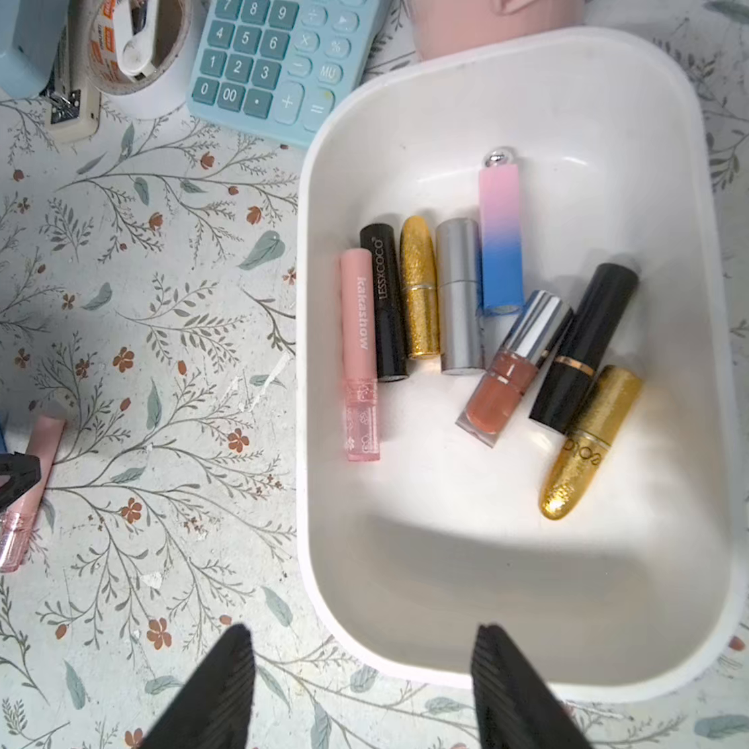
(1) What distance is the lipstick located at x=543, y=320 from the camera at?
Solution: 8.8 in
(2) What side-to-side motion aligns the claw with the lipstick located at x=543, y=320?
Solution: 3.3 in to the right
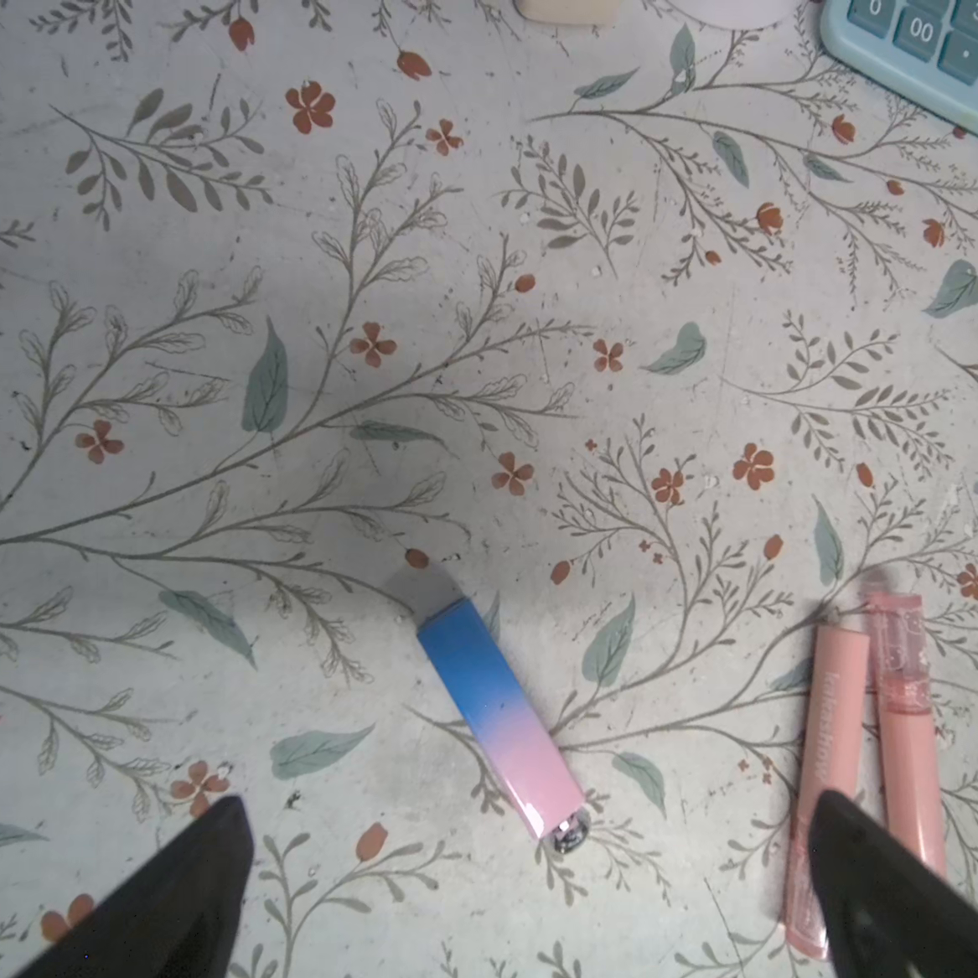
(3) What distance is the pink gloss tube located at x=840, y=647 from the camera at?
Solution: 7.8 in
(4) What side-to-side motion aligns the claw with the pink gloss tube located at x=840, y=647?
Solution: 4.4 in to the right
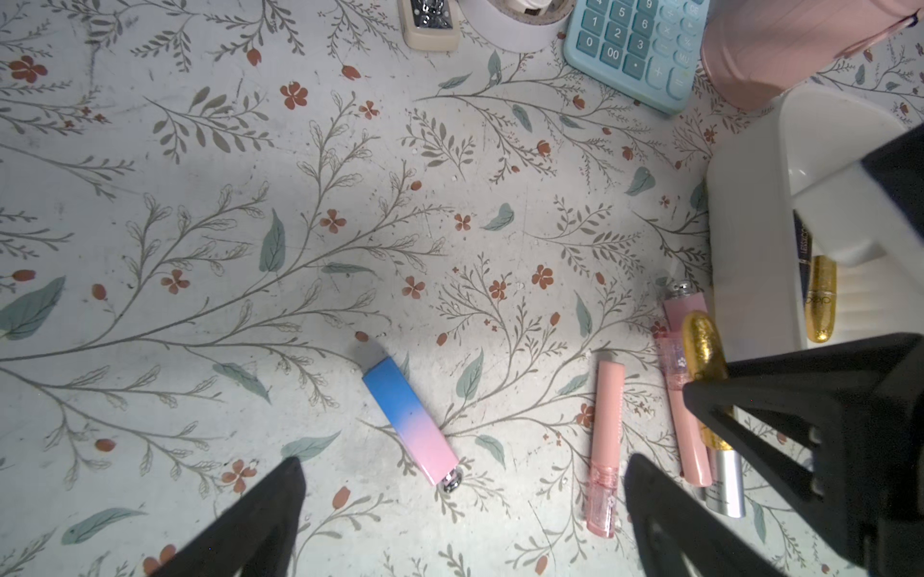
(5) What distance is the gloss tube located at x=611, y=371 from the camera at?
Solution: 8.7 in
(6) What side-to-side motion aligns the claw with the gloss tube located at x=611, y=371?
Solution: 4.0 in to the right
